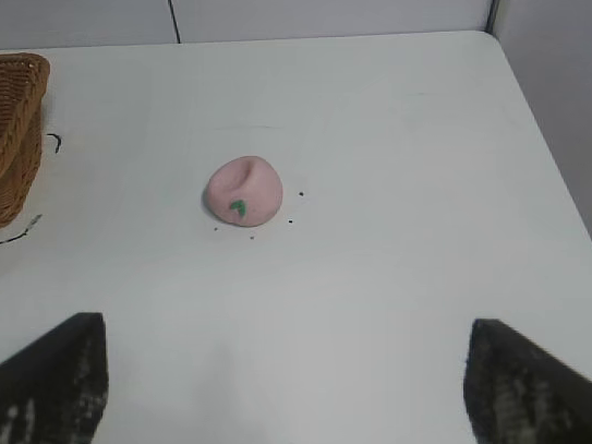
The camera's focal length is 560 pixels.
The surface at x=191, y=280 is at a depth of 450 mm.
The camera is separated from the peach at pixel x=245, y=190 by 460 mm.
Measured from the camera, the surface at x=583, y=55 is 692 mm away.
The distance from the camera to the surface at x=397, y=266 is 453 mm.
From the camera's viewpoint, the farther of the surface at x=412, y=267 and the surface at x=482, y=1 is the surface at x=482, y=1.
